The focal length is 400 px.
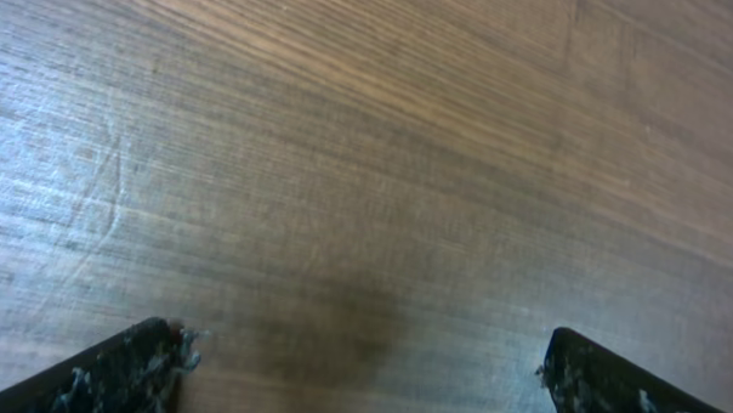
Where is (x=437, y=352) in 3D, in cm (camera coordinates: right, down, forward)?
(2.2, 4.6, 12.5)

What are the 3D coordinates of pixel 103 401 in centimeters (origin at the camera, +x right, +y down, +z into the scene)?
(-4.9, 3.6, 7.2)

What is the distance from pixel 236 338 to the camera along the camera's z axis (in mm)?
107

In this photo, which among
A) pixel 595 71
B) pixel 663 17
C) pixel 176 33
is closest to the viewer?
pixel 176 33

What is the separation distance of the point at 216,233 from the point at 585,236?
0.137 metres

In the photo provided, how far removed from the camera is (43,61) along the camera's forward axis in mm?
104

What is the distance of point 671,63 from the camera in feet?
0.654

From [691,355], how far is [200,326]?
189mm

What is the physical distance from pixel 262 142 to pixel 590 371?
102mm

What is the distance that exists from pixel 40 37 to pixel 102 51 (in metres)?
0.015

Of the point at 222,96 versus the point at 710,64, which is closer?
the point at 222,96

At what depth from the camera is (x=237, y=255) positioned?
0.364 feet

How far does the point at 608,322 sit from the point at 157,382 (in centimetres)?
15.4

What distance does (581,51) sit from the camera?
0.178 metres

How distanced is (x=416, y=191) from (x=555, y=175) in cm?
6.3

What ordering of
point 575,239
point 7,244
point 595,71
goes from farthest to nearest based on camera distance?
point 595,71 > point 575,239 > point 7,244

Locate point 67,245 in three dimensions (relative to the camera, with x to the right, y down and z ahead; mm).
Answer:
(-75, 10, 98)

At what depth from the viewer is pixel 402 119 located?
13.8cm

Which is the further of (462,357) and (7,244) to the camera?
(462,357)

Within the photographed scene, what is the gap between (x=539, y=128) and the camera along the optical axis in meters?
0.159

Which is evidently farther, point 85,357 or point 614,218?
point 614,218

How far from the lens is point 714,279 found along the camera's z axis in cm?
17.6

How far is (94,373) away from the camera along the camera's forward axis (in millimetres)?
69
